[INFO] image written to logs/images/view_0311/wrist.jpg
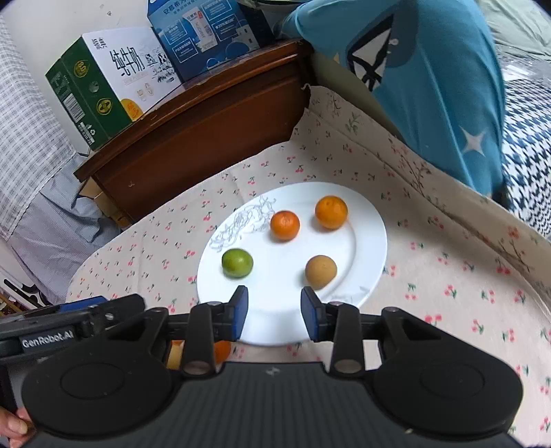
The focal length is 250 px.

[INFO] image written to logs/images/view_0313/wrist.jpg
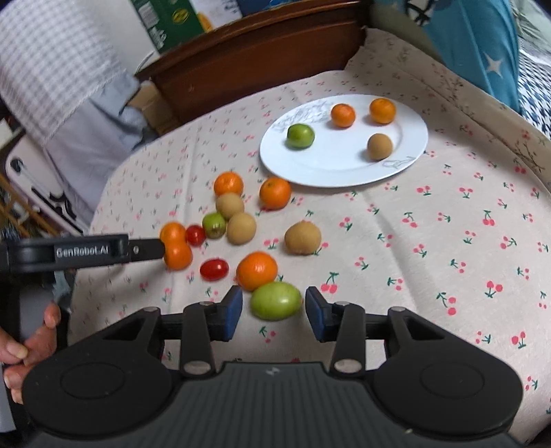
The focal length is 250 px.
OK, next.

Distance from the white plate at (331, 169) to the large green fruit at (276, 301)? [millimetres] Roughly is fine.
152
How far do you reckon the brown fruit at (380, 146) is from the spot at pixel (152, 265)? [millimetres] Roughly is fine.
273
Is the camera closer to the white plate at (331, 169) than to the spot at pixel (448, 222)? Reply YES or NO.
NO
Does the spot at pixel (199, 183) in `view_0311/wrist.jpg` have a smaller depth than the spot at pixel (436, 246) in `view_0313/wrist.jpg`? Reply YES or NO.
NO
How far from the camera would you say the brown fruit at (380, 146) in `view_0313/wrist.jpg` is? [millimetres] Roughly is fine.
227
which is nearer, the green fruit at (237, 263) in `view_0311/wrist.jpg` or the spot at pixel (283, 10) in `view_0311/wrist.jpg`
green fruit at (237, 263) in `view_0311/wrist.jpg`
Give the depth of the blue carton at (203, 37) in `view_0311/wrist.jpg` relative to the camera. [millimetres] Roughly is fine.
457
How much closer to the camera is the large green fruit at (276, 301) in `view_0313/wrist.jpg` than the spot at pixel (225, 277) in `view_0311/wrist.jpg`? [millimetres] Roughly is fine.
103
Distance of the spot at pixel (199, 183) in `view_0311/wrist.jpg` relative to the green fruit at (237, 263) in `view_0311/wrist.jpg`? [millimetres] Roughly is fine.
242
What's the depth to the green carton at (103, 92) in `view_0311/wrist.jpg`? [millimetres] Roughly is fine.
306
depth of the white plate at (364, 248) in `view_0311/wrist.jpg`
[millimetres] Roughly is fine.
224
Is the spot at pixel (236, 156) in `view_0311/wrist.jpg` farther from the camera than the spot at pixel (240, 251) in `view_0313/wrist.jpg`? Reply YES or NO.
YES
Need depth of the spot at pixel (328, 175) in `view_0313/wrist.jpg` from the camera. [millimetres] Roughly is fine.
244
